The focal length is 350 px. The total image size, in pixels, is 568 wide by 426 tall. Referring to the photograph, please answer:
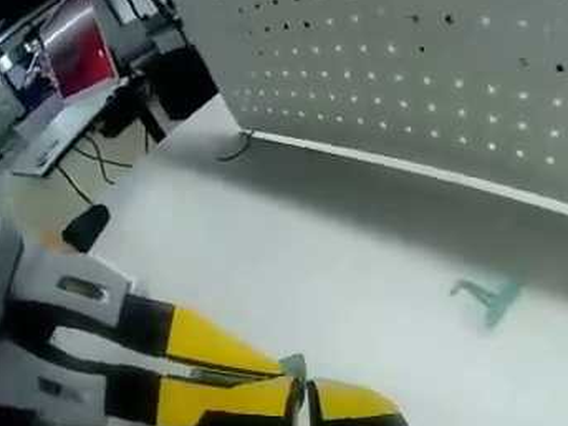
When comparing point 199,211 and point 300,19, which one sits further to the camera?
point 199,211

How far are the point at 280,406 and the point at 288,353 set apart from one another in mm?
172

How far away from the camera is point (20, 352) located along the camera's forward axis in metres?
0.109

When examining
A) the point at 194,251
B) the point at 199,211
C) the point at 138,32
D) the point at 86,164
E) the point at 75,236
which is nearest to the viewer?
the point at 194,251

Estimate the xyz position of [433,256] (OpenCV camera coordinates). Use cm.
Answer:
(11.6, 3.4, 25.5)

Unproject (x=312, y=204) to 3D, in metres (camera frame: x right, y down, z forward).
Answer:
(0.028, -0.008, 0.346)

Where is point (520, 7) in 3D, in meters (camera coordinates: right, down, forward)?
(0.141, -0.124, 0.147)

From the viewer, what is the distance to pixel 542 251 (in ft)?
0.703

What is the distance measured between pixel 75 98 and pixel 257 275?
29.60 inches

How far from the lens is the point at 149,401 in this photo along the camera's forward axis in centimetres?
11.1

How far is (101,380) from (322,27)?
290 mm

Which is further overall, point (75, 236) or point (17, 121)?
point (17, 121)

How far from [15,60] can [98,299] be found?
5.465 meters

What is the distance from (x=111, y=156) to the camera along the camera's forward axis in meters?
2.894

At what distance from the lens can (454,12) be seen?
182mm

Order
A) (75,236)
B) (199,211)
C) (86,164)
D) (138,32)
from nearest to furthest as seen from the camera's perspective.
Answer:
(199,211) < (75,236) < (86,164) < (138,32)

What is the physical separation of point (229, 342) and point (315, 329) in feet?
0.449

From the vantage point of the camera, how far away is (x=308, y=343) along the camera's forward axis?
24.5 centimetres

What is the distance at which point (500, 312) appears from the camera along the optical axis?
0.200 m

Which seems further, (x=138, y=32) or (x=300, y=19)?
(x=138, y=32)

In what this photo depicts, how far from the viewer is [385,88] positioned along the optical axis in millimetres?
275

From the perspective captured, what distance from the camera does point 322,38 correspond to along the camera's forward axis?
0.276 metres

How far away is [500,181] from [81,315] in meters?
0.307
